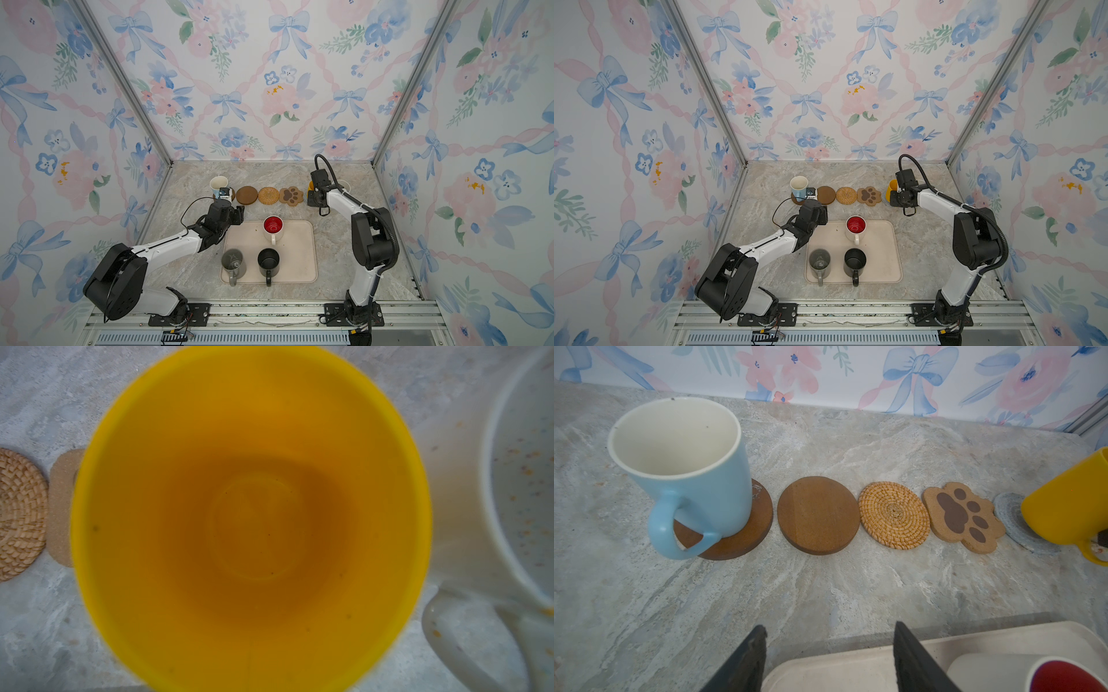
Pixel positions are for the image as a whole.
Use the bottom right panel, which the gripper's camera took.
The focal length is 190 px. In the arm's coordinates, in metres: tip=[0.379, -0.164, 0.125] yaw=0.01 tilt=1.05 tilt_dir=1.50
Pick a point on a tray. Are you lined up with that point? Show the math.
Tray: pixel (823, 671)
Spot straight below the gripper: (808, 648)
Offset right in the picture ≈ 0.015 m
Offset up in the picture ≈ -0.017 m
Picture right, in the arm's axes = (cos(yaw), sin(yaw)) = (cos(0.01), sin(0.01)) = (1.000, 0.010)
Picture up, in the arm's axes = (-sin(yaw), cos(yaw)) = (-0.010, 1.000)
Move = offset right * picture right + offset up * picture up = 0.015 * (1.000, 0.010) + (-0.017) * (-0.010, 1.000) = (0.015, -0.017) m
Target = tip + move = (0.379, -0.164) + (0.015, -0.017) = (0.394, -0.181) m
Distance to move = sqrt(0.015^2 + (-0.017)^2) = 0.023 m
Lined up (within 0.02 m)? 0.023 >= 0.02, so no
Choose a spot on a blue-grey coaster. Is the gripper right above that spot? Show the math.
Blue-grey coaster: pixel (1010, 518)
Spot straight below the gripper: (808, 648)
Offset right in the picture ≈ 0.308 m
Offset up in the picture ≈ 0.160 m
Picture right, in the arm's axes = (cos(yaw), sin(yaw)) = (cos(0.01), sin(0.01)) = (1.000, 0.010)
Picture up, in the arm's axes = (-sin(yaw), cos(yaw)) = (-0.010, 1.000)
Move = offset right * picture right + offset up * picture up = 0.308 * (1.000, 0.010) + 0.160 * (-0.010, 1.000) = (0.306, 0.163) m
Target = tip + move = (0.379, -0.164) + (0.306, 0.163) = (0.685, -0.001) m
Distance to move = sqrt(0.306^2 + 0.163^2) = 0.347 m
Lined up (within 0.02 m)? 0.347 >= 0.02, so no
